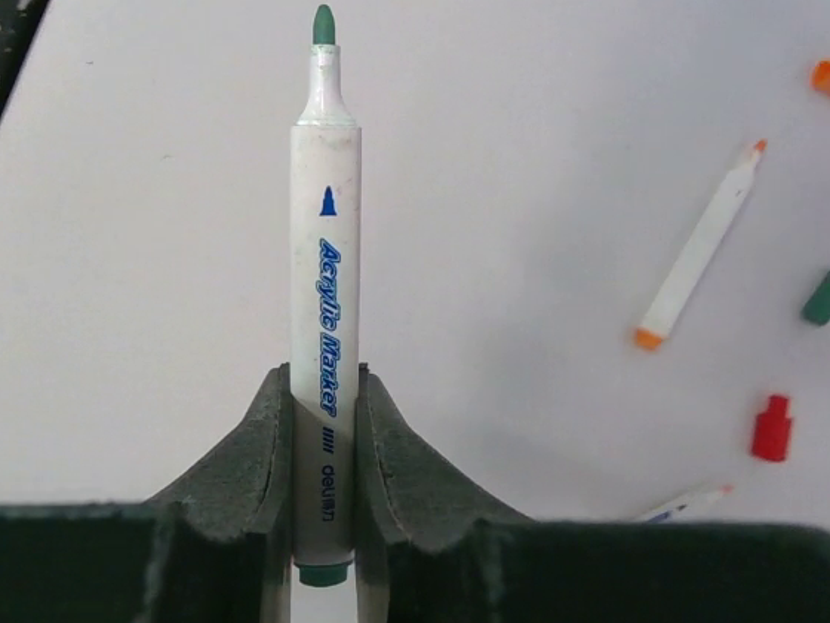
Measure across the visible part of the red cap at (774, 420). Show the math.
Physical span ≈ 3.4 cm
Edge pixels: (767, 460), (780, 395)
Span in the image = √((780 - 767)² + (460 - 395)²) = 66 px
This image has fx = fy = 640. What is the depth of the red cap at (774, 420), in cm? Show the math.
Depth = focal length · physical span / span in the image = 640 · 3.4 / 66 = 33.0 cm
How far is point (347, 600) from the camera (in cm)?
27.6
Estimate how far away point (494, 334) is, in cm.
27.6
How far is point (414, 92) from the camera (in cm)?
24.9
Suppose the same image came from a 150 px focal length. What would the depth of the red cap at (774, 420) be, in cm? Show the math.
Depth = focal length · physical span / span in the image = 150 · 3.4 / 66 = 7.7 cm
